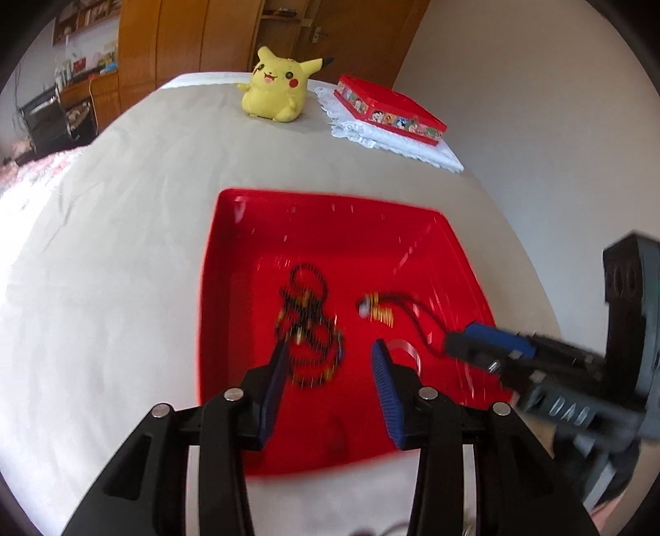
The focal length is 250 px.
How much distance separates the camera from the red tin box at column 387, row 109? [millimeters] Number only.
451
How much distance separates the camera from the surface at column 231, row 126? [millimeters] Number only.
388
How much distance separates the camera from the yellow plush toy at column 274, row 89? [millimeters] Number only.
356
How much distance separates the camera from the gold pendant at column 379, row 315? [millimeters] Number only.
254
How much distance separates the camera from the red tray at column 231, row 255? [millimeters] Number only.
243
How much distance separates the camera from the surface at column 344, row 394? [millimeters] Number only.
205
